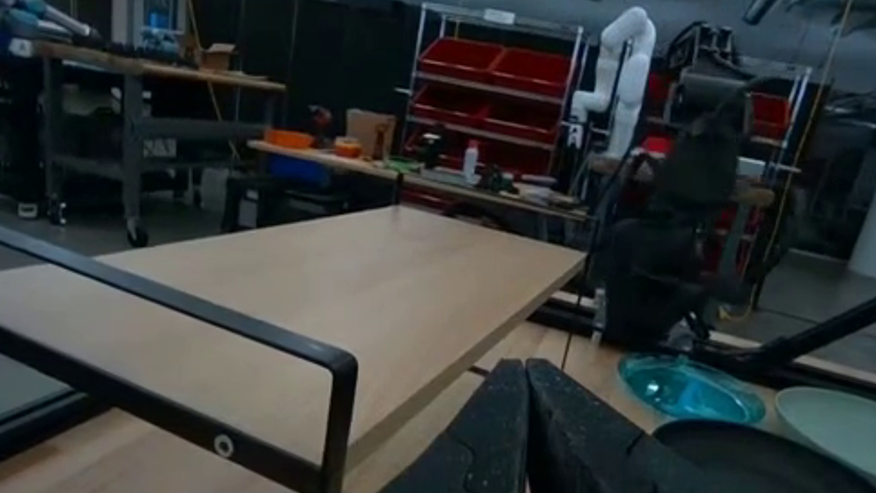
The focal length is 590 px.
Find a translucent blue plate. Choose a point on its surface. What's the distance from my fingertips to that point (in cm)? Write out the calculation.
Where the fingertips would meet: pixel (533, 392), depth ~ 11.0 cm
Translucent blue plate: pixel (686, 390), depth ~ 63.2 cm
Ahead = object depth - fingertip depth = 63.2 - 11.0 = 52.2 cm
Right of the fingertips ~ 21.3 cm
Down from the fingertips ~ 8.9 cm
Distance = sqrt(ahead**2 + right**2 + down**2) = sqrt(52.2**2 + 21.3**2 + 8.9**2) = 57.1 cm
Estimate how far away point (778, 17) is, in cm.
411.4
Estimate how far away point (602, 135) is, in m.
2.817
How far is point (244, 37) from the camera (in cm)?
407.2
